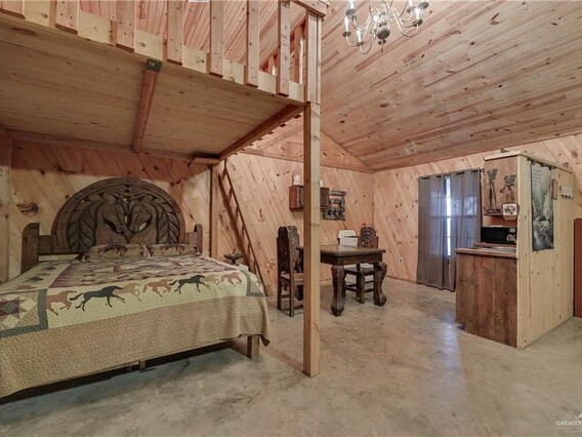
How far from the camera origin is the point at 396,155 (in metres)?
5.47

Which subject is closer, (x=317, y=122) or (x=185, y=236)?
(x=317, y=122)

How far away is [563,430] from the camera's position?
1.62 m

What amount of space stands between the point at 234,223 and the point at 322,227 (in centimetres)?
182

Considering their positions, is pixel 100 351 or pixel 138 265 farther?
pixel 138 265

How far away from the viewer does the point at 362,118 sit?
4.84 m

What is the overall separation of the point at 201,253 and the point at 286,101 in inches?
102

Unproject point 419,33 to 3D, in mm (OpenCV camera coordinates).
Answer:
(1482, -2134, 3227)

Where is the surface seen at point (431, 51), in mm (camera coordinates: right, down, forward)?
(1673, -1980, 3328)

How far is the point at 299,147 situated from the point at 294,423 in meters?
4.36

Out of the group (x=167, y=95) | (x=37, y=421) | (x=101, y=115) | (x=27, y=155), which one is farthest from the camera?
(x=27, y=155)

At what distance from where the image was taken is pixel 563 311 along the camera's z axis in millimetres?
3393

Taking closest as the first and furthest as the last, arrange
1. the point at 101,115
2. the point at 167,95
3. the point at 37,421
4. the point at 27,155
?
the point at 37,421 → the point at 167,95 → the point at 101,115 → the point at 27,155

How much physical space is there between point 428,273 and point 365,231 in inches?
57.3

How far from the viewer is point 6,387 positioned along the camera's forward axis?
1531mm

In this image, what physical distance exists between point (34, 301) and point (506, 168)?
387 centimetres

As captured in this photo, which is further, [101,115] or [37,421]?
[101,115]

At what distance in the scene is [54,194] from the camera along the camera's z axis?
332 centimetres

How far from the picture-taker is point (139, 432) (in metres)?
1.55

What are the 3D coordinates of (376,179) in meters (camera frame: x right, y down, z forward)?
(1.92, -0.89, 6.27)

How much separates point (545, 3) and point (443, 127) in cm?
191

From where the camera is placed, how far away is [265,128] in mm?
2797

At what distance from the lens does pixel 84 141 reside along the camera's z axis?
3.34 meters
